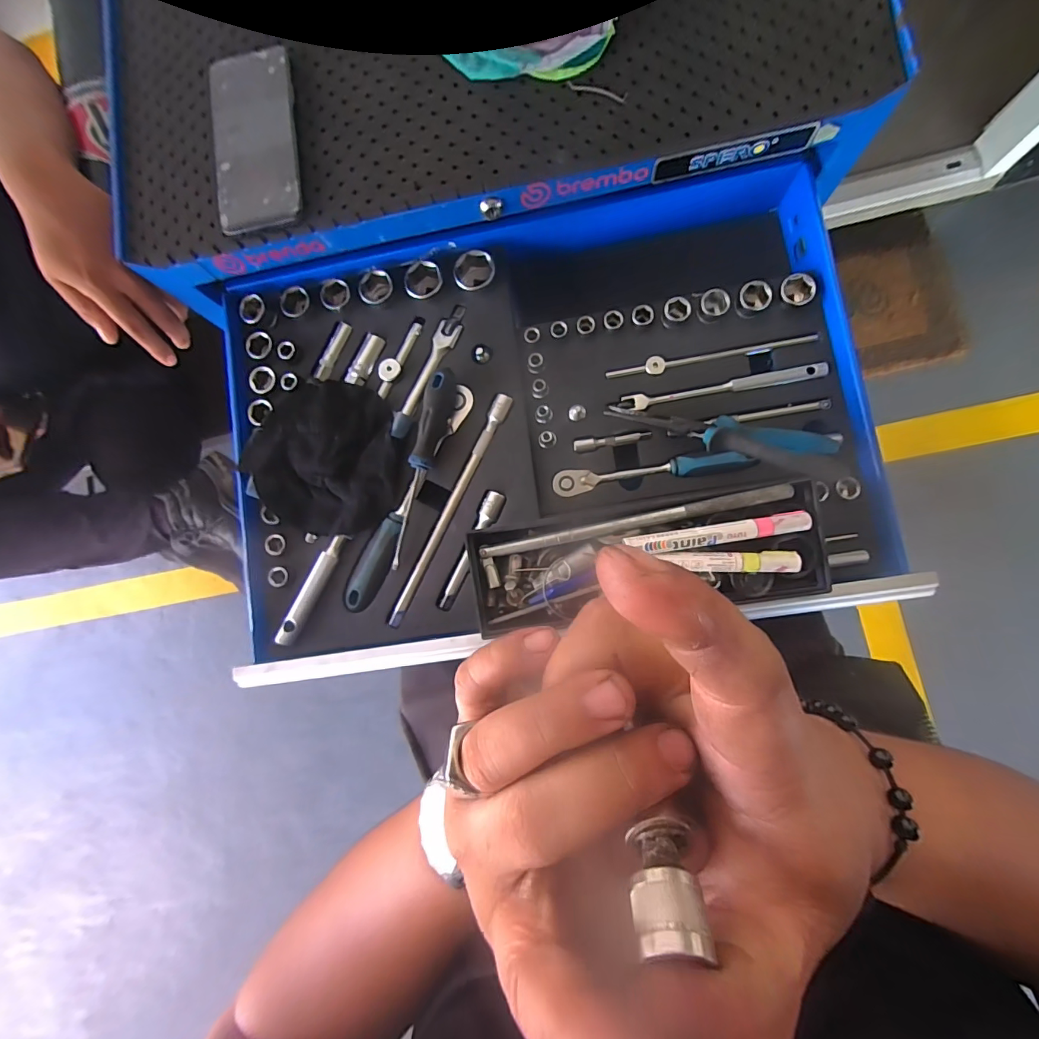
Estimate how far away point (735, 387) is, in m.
0.411
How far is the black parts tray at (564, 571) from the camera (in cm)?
36.7
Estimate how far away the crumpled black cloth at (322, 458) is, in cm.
44.2
